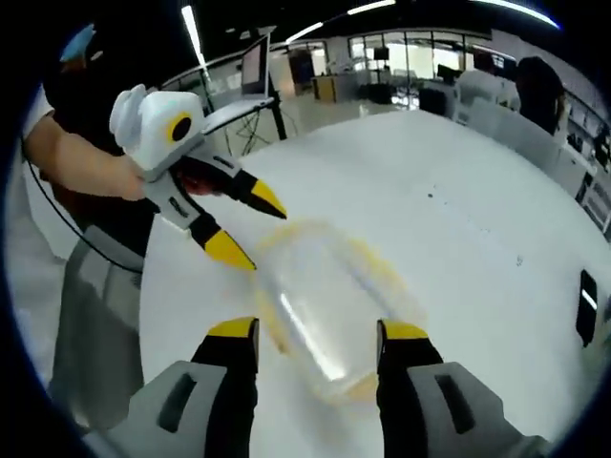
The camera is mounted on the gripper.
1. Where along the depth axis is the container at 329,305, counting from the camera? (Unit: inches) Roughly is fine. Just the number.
9
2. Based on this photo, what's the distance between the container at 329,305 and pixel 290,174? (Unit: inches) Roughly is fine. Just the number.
13
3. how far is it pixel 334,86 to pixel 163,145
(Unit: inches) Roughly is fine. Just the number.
195
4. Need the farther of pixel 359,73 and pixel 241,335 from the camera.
pixel 359,73
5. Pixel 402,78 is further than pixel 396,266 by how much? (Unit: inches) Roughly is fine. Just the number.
123
